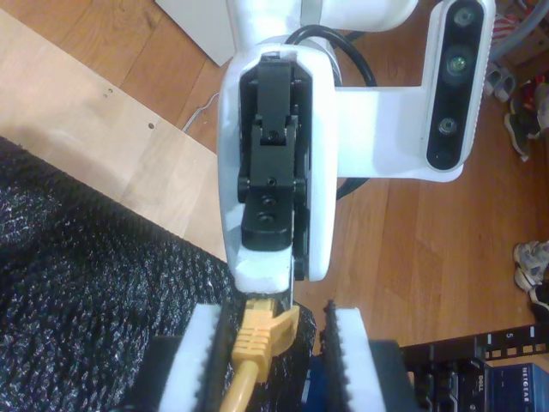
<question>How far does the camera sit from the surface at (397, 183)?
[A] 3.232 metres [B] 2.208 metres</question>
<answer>B</answer>
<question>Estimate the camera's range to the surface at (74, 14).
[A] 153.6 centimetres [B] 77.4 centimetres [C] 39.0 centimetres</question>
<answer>A</answer>
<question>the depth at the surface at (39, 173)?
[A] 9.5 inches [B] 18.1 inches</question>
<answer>B</answer>
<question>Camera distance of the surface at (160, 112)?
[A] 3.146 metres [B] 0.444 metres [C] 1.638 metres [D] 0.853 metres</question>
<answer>C</answer>
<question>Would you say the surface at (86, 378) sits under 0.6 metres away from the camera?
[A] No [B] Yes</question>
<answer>B</answer>
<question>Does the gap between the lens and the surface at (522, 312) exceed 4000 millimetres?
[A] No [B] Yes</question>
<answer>A</answer>
